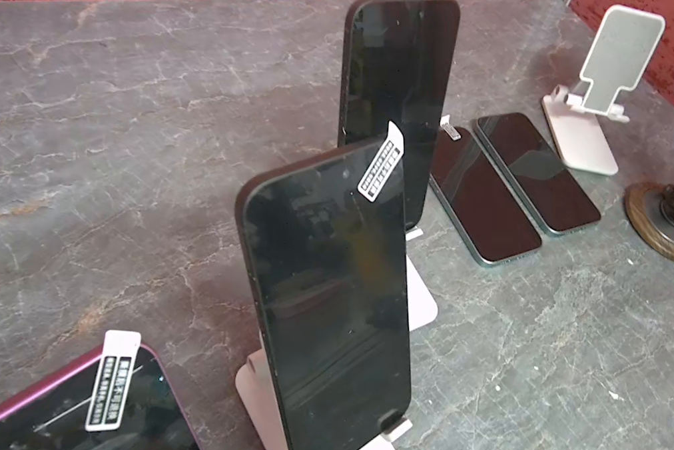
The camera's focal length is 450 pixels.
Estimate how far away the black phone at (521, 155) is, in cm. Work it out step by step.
Real size ≈ 14.4 cm
Edges: (492, 116), (576, 228)
Apparent size = sqrt((576 - 492)^2 + (228 - 116)^2) = 140 px
Distance from the camera = focal length * real size / apparent size = 450 * 14.4 / 140 = 46.3 cm
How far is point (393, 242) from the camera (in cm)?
19.7
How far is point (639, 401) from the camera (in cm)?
33.9
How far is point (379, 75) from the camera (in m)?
0.247
